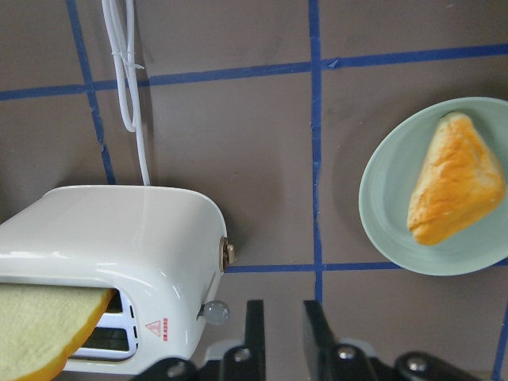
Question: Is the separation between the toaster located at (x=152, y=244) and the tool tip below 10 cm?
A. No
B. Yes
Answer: A. No

